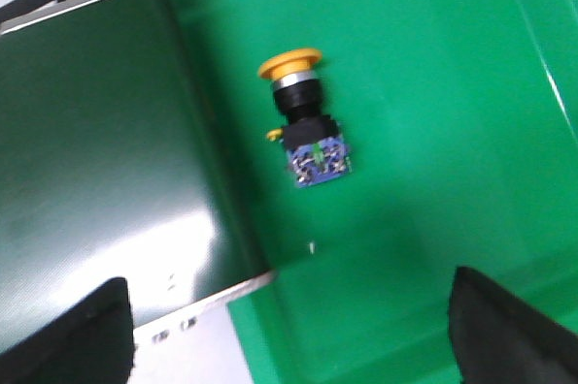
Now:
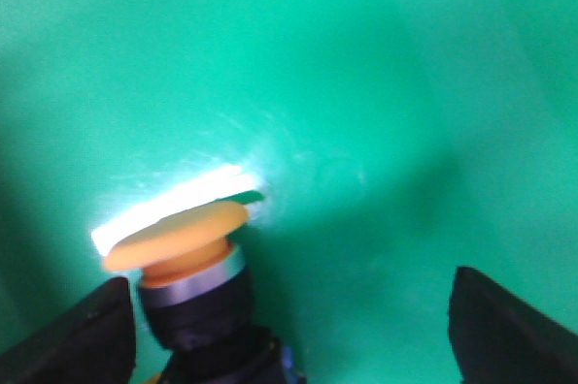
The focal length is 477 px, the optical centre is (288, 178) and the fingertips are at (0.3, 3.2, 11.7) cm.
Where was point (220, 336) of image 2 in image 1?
[307, 103]
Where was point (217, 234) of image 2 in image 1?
[305, 54]
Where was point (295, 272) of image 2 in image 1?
[341, 100]
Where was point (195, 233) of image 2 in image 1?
[296, 53]
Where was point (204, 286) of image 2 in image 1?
[299, 79]
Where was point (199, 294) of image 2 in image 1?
[297, 82]
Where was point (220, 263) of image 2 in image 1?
[306, 72]
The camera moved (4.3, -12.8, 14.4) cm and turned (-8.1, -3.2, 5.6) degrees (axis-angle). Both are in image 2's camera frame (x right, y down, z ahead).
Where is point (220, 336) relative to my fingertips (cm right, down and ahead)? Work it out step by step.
Match in image 1: (307, 103)
Lens distortion: small
With the camera's turn undone = (307, 103) rotated by (8.1, 3.2, -5.6) degrees = (324, 29)
Shift in y = 29 - 336 = -307 px
Pixels from centre = 29 - 178 = -149 px
Depth = (focal length * move down - pixels from centre * move ahead) / shift = (477 * (-12.8) - (-149) * 14.4) / (-307) = (-6105.6 - (-2145.6)) / (-307) = -3960 / (-307) = 12.9 cm
Right of the camera = (x - centre x) * depth / focal length = (220 - 288) * 12.9 / 477 = -1.8 cm
Down from the camera = (y - centre y) * depth / focal length = (336 - 178) * 12.9 / 477 = 4.3 cm
From the fingertips = (right, down, depth) - fingertips = (-1.8, 4.3, 12.9) - (0.3, 3.2, 11.7) = (-2.1, 1.1, 1.2) cm
Between the fingers? maybe
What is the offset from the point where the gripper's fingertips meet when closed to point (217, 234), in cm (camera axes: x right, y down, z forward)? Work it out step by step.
Match in image 1: (305, 54)
Lens distortion: small
With the camera's turn undone = (305, 54) rotated by (8.1, 3.2, -5.6) degrees = (317, -24)
Shift in y = -24 - 234 = -258 px
Pixels from centre = -24 - 178 = -202 px
Depth = (focal length * move down - pixels from centre * move ahead) / shift = (477 * (-12.8) - (-202) * 14.4) / (-258) = (-6105.6 - (-2908.8)) / (-258) = -3196.8 / (-258) = 12.4 cm
Right of the camera = (x - centre x) * depth / focal length = (217 - 288) * 12.4 / 477 = -1.8 cm
Down from the camera = (y - centre y) * depth / focal length = (234 - 178) * 12.4 / 477 = 1.5 cm
From the fingertips = (right, down, depth) - fingertips = (-1.8, 1.5, 12.4) - (0.3, 3.2, 11.7) = (-2.1, -1.7, 0.7) cm
Between the fingers? maybe
